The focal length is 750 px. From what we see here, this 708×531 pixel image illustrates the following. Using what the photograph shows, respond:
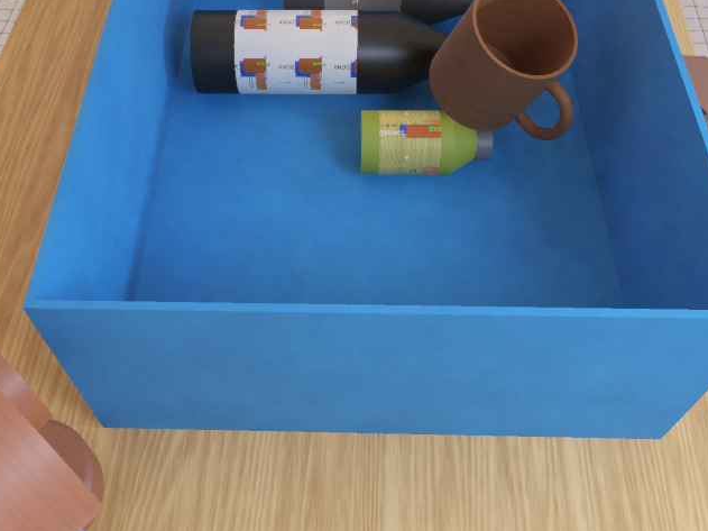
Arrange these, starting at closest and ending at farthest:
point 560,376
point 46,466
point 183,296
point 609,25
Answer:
point 46,466, point 560,376, point 183,296, point 609,25

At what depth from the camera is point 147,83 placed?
2.069 ft

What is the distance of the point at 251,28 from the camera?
0.673m

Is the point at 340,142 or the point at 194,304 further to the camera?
the point at 340,142

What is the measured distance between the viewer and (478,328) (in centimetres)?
41.5

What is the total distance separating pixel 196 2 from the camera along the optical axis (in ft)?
2.656

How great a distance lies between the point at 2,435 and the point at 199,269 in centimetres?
43.0

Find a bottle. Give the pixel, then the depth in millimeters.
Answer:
(419, 143), 634 millimeters

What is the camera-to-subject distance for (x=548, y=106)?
2.386ft

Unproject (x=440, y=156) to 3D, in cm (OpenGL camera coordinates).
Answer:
(7.2, 9.2, -63.8)

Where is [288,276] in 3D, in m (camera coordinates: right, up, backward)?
(-0.053, -0.009, -0.613)

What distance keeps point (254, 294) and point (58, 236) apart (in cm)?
19.5

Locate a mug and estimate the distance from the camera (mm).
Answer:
[518, 45], 652 mm

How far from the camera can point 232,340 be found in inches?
16.88

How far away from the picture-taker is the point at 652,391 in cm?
47.9

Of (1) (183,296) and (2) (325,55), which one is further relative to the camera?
(2) (325,55)

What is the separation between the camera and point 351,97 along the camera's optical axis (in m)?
0.731

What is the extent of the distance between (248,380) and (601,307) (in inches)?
11.62

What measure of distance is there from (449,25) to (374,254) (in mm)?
304
